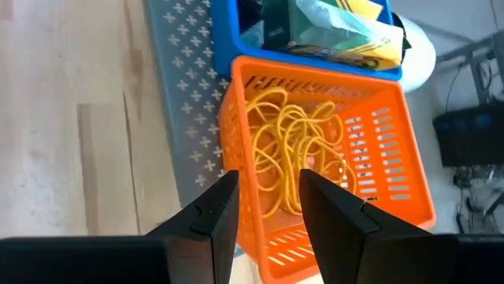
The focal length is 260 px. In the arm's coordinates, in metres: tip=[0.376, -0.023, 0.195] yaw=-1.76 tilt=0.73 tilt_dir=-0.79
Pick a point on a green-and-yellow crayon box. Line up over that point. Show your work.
Green-and-yellow crayon box: pixel (339, 28)
Going straight down, the gripper lands at: (256, 186)
Offset right in the image ~ 0.040 m
Offset up in the image ~ 0.085 m
Image right, in the arm's axes = (cos(yaw), sin(yaw)) = (cos(-1.76), sin(-1.76)) = (-0.188, -0.982)
Image up, in the arm's axes = (-sin(yaw), cos(yaw)) = (0.982, -0.188)
Move = offset right * image right + offset up * image up = 0.040 * (-0.188, -0.982) + 0.085 * (0.982, -0.188) = (0.076, -0.055) m
Target = tip + move = (0.376, -0.023) + (0.076, -0.055) = (0.452, -0.078) m
Distance to move = sqrt(0.076**2 + (-0.055)**2) = 0.094 m
Already lined up (within 0.02 m)? 0.094 >= 0.02, so no
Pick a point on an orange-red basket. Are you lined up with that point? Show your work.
Orange-red basket: pixel (402, 170)
Going straight down, the gripper lands at: (256, 186)
Offset right in the image ~ 0.139 m
Offset up in the image ~ 0.015 m
Image right, in the arm's axes = (cos(yaw), sin(yaw)) = (cos(-1.76), sin(-1.76)) = (-0.188, -0.982)
Image up, in the arm's axes = (-sin(yaw), cos(yaw)) = (0.982, -0.188)
Move = offset right * image right + offset up * image up = 0.139 * (-0.188, -0.982) + 0.015 * (0.982, -0.188) = (-0.011, -0.139) m
Target = tip + move = (0.376, -0.023) + (-0.011, -0.139) = (0.365, -0.162) m
Distance to move = sqrt((-0.011)**2 + (-0.139)**2) = 0.139 m
Lined up (within 0.02 m)? 0.139 >= 0.02, so no
